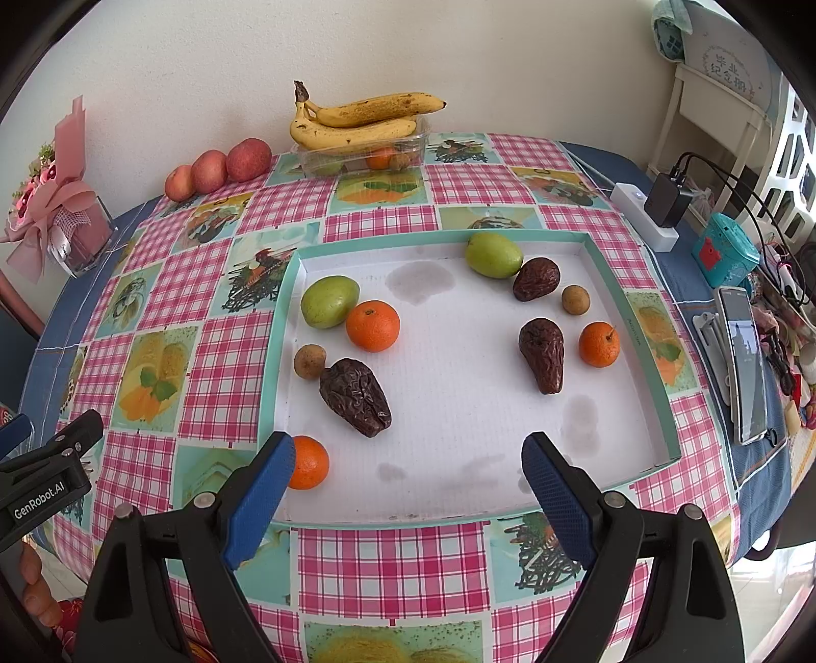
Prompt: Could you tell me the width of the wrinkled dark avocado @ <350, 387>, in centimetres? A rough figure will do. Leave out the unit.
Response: 3

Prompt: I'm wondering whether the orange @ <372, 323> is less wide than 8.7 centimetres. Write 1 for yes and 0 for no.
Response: 1

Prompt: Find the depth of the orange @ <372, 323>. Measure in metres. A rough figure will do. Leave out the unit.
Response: 0.22

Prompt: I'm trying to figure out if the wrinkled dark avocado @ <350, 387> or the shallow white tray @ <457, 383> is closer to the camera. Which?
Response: wrinkled dark avocado

